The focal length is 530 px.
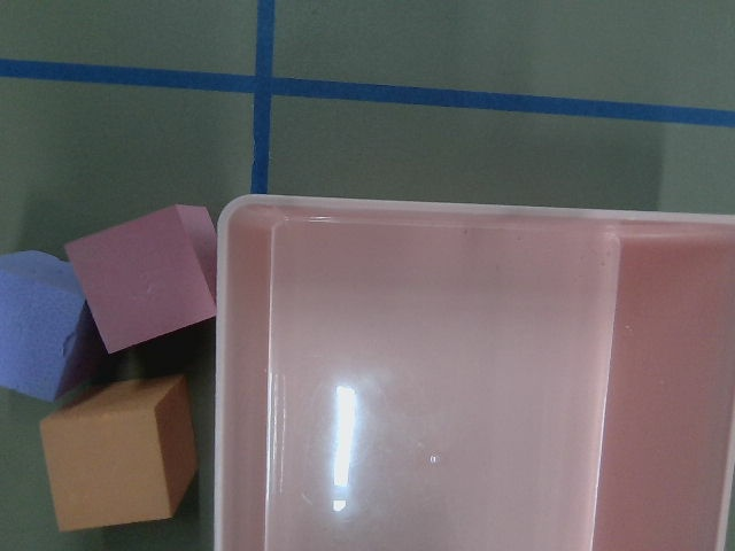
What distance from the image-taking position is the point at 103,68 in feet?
1.007

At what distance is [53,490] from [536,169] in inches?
12.92

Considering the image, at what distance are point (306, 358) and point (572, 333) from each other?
0.171 metres

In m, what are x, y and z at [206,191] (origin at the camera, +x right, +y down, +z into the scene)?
(-0.097, -0.050, 0.319)

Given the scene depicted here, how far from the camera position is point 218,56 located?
1.018 feet

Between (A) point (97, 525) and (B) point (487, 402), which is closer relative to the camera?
(A) point (97, 525)

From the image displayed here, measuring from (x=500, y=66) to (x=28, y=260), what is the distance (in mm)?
295

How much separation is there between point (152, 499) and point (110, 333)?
92mm

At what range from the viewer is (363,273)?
327mm

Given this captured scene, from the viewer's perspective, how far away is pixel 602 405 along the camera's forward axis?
1.135 feet

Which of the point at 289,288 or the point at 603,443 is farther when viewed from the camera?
the point at 603,443

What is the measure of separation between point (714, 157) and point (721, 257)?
0.110 m

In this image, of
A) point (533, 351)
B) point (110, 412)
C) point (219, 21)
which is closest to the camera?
point (110, 412)

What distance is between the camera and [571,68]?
32.4 centimetres

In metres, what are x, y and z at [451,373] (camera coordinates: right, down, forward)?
(0.054, 0.064, 0.338)

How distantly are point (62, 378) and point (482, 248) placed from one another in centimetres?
24.6

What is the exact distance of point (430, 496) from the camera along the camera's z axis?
0.347 metres

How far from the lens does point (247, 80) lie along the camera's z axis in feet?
1.027

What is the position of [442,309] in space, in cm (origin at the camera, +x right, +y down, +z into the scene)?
(4.7, 2.3, 33.3)

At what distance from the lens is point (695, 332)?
0.277m

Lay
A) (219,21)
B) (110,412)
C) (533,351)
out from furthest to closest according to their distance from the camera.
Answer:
(533,351)
(219,21)
(110,412)

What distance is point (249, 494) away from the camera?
0.293 meters

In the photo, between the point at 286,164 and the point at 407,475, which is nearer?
the point at 286,164
